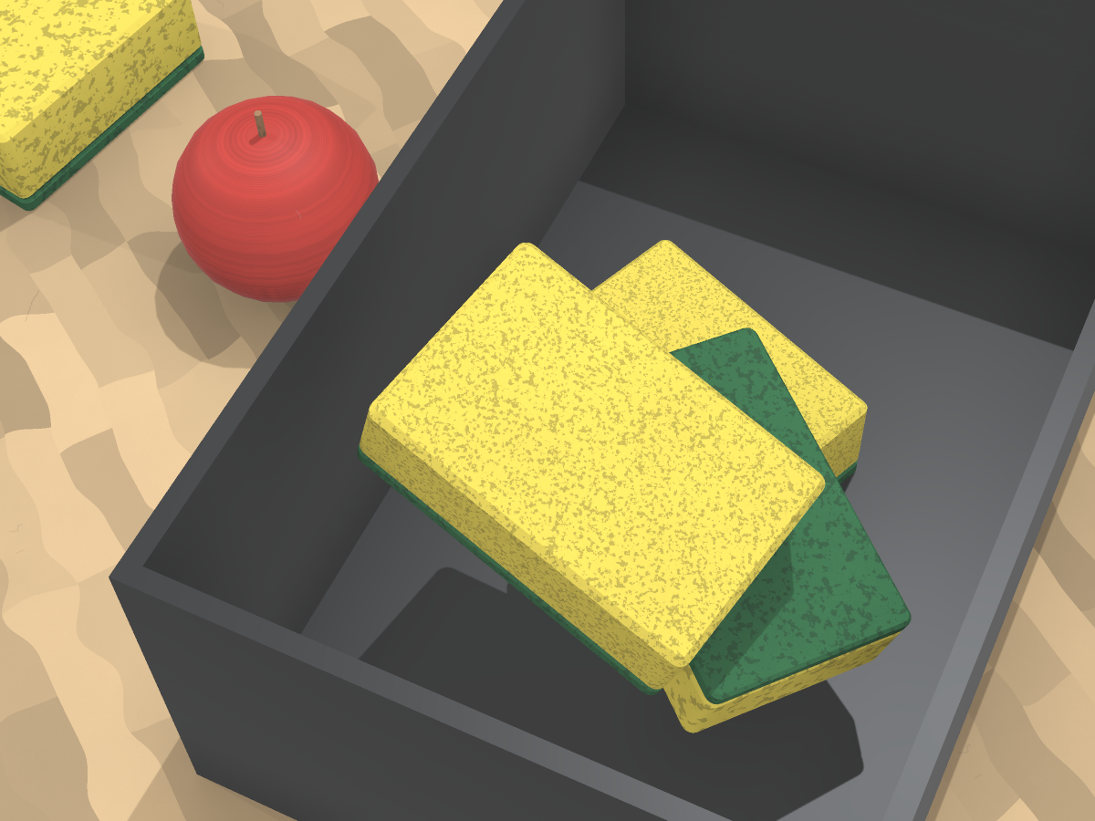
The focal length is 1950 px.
What's the range from the camera to the sponge at (x=588, y=467)? Measure in cm. 50.0
Could you estimate how far the point at (x=166, y=514) is from the camera? Measure in cm. 48.9
Report the depth value at the point at (x=417, y=590). Measure in cm. 60.8
Find the distance between the point at (x=94, y=48) and the camera. Measure in cm. 69.4
In this picture, how far from the camera is the point at (x=818, y=558)? Measure in cm. 54.0
For this image, determine the depth of the point at (x=249, y=644). Measure in cm. 47.2
The point at (x=166, y=514) from the sponge at (x=588, y=467), distance? Measure in cm. 10.7
Which is at less depth: the point at (x=545, y=389) or the point at (x=975, y=503)? point at (x=545, y=389)
